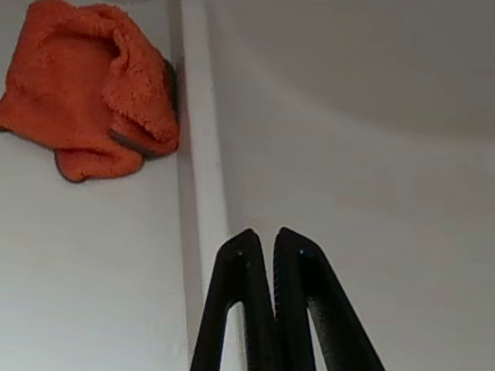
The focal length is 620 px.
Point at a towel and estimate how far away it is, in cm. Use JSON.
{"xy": [87, 102], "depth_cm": 38.3}
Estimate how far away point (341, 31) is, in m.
0.444
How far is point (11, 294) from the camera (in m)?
0.351
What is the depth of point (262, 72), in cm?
45.3
